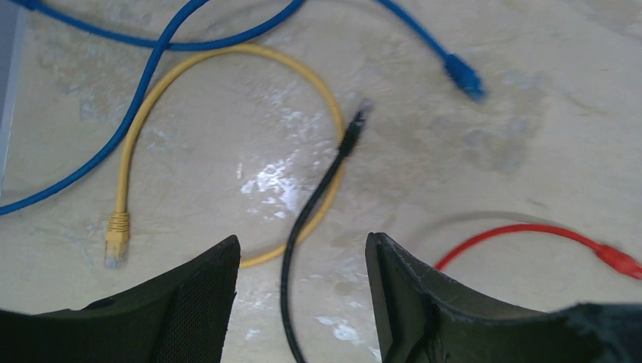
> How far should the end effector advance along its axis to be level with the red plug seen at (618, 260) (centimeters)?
3.5 centimeters.
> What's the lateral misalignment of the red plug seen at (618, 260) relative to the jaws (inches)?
Right by 8.9 inches.
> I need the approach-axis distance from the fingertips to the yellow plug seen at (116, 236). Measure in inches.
2.1 inches.
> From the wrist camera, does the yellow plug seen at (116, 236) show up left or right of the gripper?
Left.
